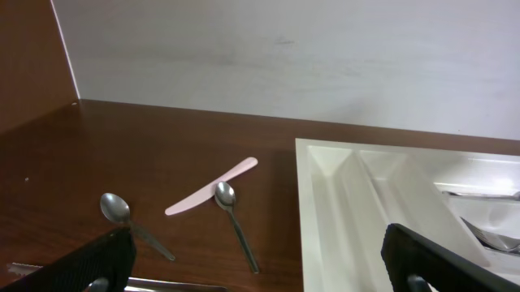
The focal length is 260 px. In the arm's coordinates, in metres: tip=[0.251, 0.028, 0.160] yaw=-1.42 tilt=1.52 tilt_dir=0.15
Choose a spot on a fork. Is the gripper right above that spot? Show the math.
Fork: pixel (502, 242)
Spot straight below the gripper: below the picture
Error right in the picture ≈ 0.304 m
Error up in the picture ≈ 0.156 m
Picture right, in the arm's axes = (cos(yaw), sin(yaw)) = (cos(-1.42), sin(-1.42)) = (0.150, -0.989)
Picture up, in the arm's axes = (-sin(yaw), cos(yaw)) = (0.989, 0.150)
Move = error right × picture right + error up × picture up = 0.304 × (0.150, -0.989) + 0.156 × (0.989, 0.150) = (0.200, -0.277) m
New position = tip + move = (0.251, 0.028) + (0.200, -0.277) = (0.451, -0.249) m
Length of the move = √(0.200² + (-0.277)²) = 0.342 m
Lined up (within 0.02 m)? 0.342 ≥ 0.02, so no
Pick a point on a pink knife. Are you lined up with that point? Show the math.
Pink knife: pixel (199, 197)
Spot straight below the gripper: below the picture
Error right in the picture ≈ -0.076 m
Error up in the picture ≈ 0.217 m
Picture right, in the arm's axes = (cos(yaw), sin(yaw)) = (cos(-1.42), sin(-1.42)) = (0.150, -0.989)
Picture up, in the arm's axes = (-sin(yaw), cos(yaw)) = (0.989, 0.150)
Move = error right × picture right + error up × picture up = -0.076 × (0.150, -0.989) + 0.217 × (0.989, 0.150) = (0.203, 0.108) m
New position = tip + move = (0.251, 0.028) + (0.203, 0.108) = (0.454, 0.136) m
Length of the move = √(0.203² + 0.108²) = 0.230 m
Lined up (within 0.02 m)? 0.230 ≥ 0.02, so no
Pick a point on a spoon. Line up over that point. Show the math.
Spoon: pixel (114, 206)
Spot straight below the gripper: below the picture
Error right in the picture ≈ -0.170 m
Error up in the picture ≈ 0.177 m
Picture right, in the arm's axes = (cos(yaw), sin(yaw)) = (cos(-1.42), sin(-1.42)) = (0.150, -0.989)
Picture up, in the arm's axes = (-sin(yaw), cos(yaw)) = (0.989, 0.150)
Move = error right × picture right + error up × picture up = -0.170 × (0.150, -0.989) + 0.177 × (0.989, 0.150) = (0.150, 0.195) m
New position = tip + move = (0.251, 0.028) + (0.150, 0.195) = (0.401, 0.223) m
Length of the move = √(0.150² + 0.195²) = 0.246 m
Lined up before moving (within 0.02 m)? 0.246 ≥ 0.02, so no
